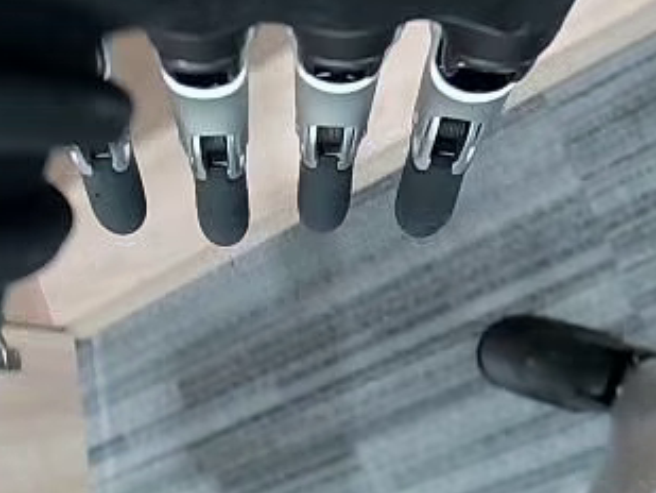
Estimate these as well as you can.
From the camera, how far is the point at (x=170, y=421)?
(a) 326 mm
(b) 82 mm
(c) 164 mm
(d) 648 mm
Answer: d
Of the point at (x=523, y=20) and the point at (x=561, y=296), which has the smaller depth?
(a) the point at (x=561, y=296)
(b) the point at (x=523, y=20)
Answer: b
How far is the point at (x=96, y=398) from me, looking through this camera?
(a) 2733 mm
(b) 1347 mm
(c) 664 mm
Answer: c
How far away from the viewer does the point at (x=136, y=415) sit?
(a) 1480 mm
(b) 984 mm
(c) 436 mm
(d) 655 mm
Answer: d
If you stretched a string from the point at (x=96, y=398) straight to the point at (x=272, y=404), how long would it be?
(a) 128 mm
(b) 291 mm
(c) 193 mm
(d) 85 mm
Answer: c
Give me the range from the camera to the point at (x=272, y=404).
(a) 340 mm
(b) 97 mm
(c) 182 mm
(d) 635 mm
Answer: d
